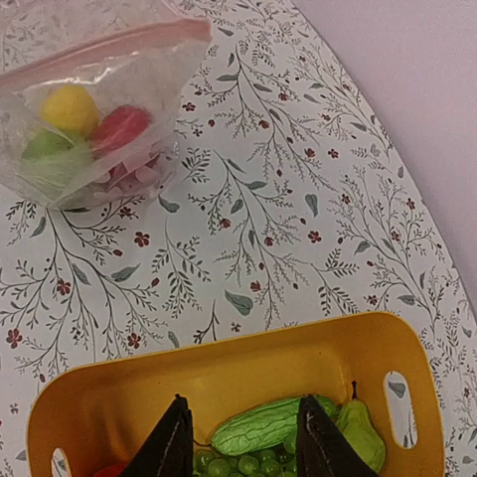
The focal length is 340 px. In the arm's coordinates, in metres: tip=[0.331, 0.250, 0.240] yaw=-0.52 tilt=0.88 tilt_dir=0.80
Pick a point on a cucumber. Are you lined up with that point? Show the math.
Cucumber: pixel (260, 427)
Spot straight below the gripper: (176, 385)
Gap right in the image ≈ 0.068 m
Gap up in the image ≈ -0.038 m
Image right, in the arm's axes = (cos(yaw), sin(yaw)) = (cos(-0.52), sin(-0.52)) = (0.868, -0.497)
Image up, in the arm's axes = (-sin(yaw), cos(yaw)) = (0.497, 0.868)
Move = gap right × image right + gap up × image up = 0.068 × (0.868, -0.497) + (-0.038) × (0.497, 0.868) = (0.040, -0.067) m
Target = tip + move = (0.331, 0.250) + (0.040, -0.067) = (0.371, 0.183) m
Distance to move = √(0.040² + (-0.067)²) = 0.078 m
Lined up (within 0.02 m)? 0.078 ≥ 0.02, so no
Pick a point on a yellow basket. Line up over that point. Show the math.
Yellow basket: pixel (96, 411)
Spot straight below the gripper: (176, 385)
Gap right in the image ≈ -0.075 m
Gap up in the image ≈ -0.029 m
Image right, in the arm's axes = (cos(yaw), sin(yaw)) = (cos(-0.52), sin(-0.52)) = (0.868, -0.497)
Image up, in the arm's axes = (-sin(yaw), cos(yaw)) = (0.497, 0.868)
Move = gap right × image right + gap up × image up = -0.075 × (0.868, -0.497) + (-0.029) × (0.497, 0.868) = (-0.080, 0.012) m
Target = tip + move = (0.331, 0.250) + (-0.080, 0.012) = (0.251, 0.262) m
Distance to move = √((-0.080)² + 0.012²) = 0.081 m
Lined up already (within 0.02 m)? 0.081 ≥ 0.02, so no
